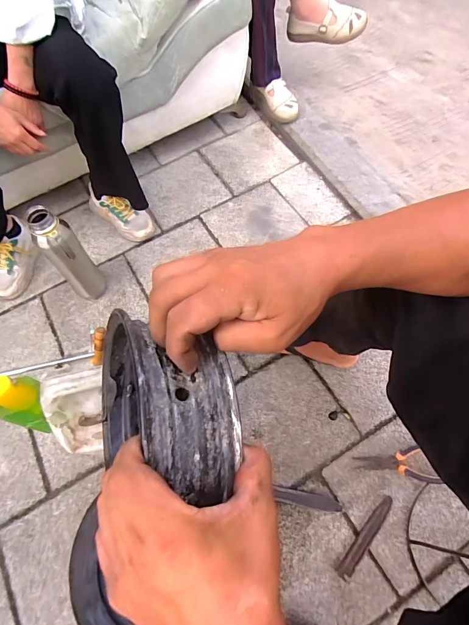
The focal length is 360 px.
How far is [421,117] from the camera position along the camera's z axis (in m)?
1.189

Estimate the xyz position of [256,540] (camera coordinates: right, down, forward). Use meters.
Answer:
(0.014, 0.140, 0.221)

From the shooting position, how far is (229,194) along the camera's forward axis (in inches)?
43.32

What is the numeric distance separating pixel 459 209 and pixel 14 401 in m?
0.593

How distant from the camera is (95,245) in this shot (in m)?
1.042

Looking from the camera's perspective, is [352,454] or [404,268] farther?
[352,454]

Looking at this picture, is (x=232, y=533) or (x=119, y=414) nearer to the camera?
(x=232, y=533)

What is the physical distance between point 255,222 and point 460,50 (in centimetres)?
107.3

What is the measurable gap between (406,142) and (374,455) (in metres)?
0.967

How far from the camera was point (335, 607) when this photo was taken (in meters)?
0.651

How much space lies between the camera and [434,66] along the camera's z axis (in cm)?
129.3

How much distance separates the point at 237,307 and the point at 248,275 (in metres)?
0.024

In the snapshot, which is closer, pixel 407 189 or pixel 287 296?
pixel 287 296

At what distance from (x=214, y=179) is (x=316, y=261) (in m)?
0.929

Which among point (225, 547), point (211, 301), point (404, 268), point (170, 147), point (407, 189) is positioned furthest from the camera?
point (170, 147)

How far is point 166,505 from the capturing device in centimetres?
20.4

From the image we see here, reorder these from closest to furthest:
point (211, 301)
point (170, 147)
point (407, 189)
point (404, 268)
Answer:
point (211, 301) → point (404, 268) → point (407, 189) → point (170, 147)

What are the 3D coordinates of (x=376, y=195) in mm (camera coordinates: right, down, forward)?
(402, -329, 1015)

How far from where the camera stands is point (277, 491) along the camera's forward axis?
731mm

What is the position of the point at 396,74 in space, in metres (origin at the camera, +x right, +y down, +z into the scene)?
(0.576, -0.846, 1.276)

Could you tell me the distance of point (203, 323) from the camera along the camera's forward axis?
0.250 m

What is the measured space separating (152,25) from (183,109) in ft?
0.771

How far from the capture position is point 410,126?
1173 mm
